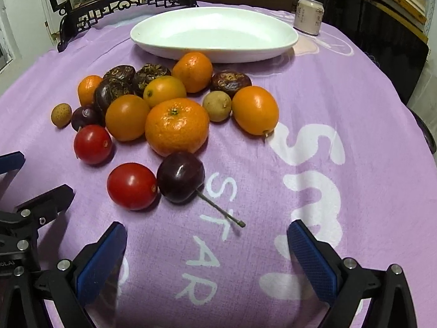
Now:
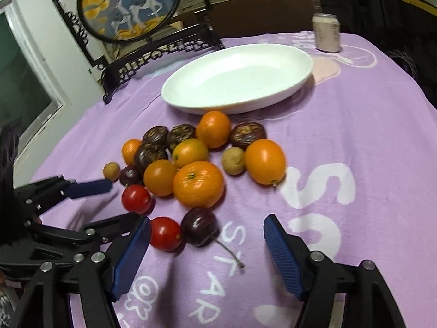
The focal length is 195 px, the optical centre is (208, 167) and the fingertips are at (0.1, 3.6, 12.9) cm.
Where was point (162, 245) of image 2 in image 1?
[131, 201]
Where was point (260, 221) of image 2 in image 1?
[252, 175]
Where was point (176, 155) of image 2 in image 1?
[149, 90]
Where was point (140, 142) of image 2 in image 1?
[102, 79]
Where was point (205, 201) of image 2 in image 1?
[190, 144]
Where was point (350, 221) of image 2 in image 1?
[344, 181]
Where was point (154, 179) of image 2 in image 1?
[121, 116]
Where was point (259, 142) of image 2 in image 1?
[250, 88]
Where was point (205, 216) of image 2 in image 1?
[191, 162]
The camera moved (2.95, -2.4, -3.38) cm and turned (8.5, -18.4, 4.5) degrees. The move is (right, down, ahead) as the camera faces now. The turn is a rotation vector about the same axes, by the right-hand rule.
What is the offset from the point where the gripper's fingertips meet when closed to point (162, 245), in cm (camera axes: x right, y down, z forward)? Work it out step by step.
In image 1: (131, 201)
Lens distortion: small
Without the rotation = (131, 201) rotated by (-8.5, 18.4, -4.5) degrees = (200, 232)
Shift in x = 200 − 162 = 38 px
Pixels from centre = 200 − 208 = -8 px
Depth = (focal length × move right − pixels from centre × move ahead) / shift = (195 × 2.95 − (-8) × (-3.38)) / 38 = (575.25 − 27.04) / 38 = 548.21 / 38 = 14.4 cm
Right of the camera ≈ -3.7 cm
Down from the camera ≈ 6.2 cm
From the fingertips = (right, down, depth) − fingertips = (-3.7, 6.2, 14.4) − (0.1, 3.6, 12.9) = (-3.8, 2.6, 1.5) cm
Between the fingers? no
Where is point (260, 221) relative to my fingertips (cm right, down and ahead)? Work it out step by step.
In image 1: (252, 175)
Lens distortion: small
Without the rotation = (252, 175) rotated by (-8.5, 18.4, -4.5) degrees = (329, 201)
Shift in x = 329 − 260 = 69 px
Pixels from centre = 329 − 208 = 121 px
Depth = (focal length × move right − pixels from centre × move ahead) / shift = (195 × 2.95 − 121 × (-3.38)) / 69 = (575.25 − (-408.98)) / 69 = 984.23 / 69 = 14.3 cm
Right of the camera ≈ 4.0 cm
Down from the camera ≈ 4.2 cm
From the fingertips = (right, down, depth) − fingertips = (4.0, 4.2, 14.3) − (0.1, 3.6, 12.9) = (3.9, 0.6, 1.4) cm
Between the fingers? maybe
